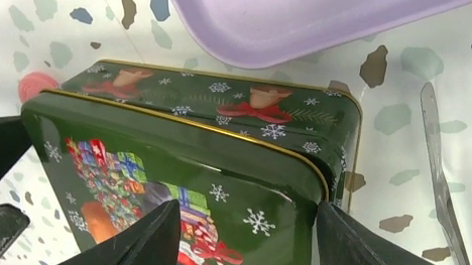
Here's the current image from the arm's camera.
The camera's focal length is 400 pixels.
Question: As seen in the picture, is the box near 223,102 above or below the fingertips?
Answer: Above.

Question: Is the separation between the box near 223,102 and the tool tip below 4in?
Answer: Yes.

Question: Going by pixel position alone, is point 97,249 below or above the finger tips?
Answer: Below.

